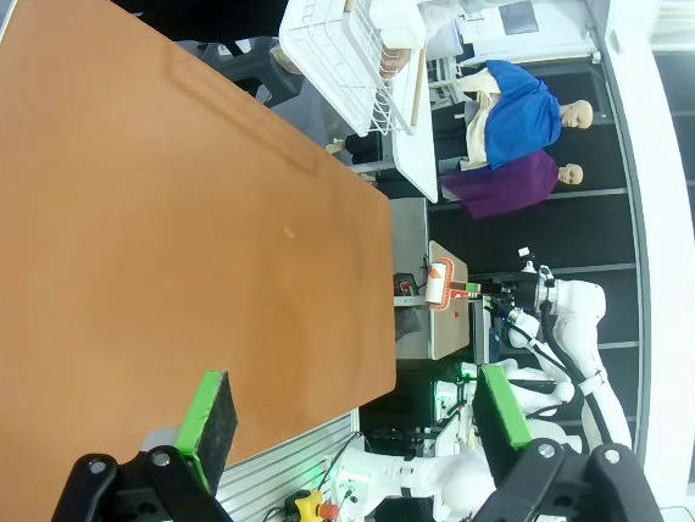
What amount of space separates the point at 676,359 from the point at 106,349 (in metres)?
4.086

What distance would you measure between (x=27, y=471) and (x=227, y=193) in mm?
460

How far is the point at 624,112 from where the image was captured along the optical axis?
3.352m

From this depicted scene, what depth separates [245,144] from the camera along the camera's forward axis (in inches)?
26.76

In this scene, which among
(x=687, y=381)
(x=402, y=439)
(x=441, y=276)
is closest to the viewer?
(x=441, y=276)

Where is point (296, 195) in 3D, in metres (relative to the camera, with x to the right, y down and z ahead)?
(-0.096, -0.123, 0.826)

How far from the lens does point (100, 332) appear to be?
0.410 meters

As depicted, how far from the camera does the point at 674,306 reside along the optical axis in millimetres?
3046

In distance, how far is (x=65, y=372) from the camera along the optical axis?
0.361m

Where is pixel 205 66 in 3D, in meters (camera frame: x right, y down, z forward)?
(-0.213, -0.290, 0.594)

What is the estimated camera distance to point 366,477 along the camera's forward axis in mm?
1065

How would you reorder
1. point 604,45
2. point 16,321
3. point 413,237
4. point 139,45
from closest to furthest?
point 16,321, point 139,45, point 413,237, point 604,45

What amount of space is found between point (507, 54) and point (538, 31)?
426 mm

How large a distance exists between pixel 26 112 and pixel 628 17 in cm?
438.4

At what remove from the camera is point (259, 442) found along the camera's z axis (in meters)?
0.652

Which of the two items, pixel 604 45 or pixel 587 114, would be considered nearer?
pixel 587 114

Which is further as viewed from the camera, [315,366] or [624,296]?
[624,296]

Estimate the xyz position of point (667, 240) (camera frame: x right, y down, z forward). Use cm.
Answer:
(276.7, -16.7, 312.0)

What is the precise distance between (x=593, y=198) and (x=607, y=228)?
1.004ft

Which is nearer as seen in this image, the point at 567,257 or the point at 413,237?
the point at 413,237

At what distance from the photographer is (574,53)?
3572 millimetres

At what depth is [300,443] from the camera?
957 mm

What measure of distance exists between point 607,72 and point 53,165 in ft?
14.939
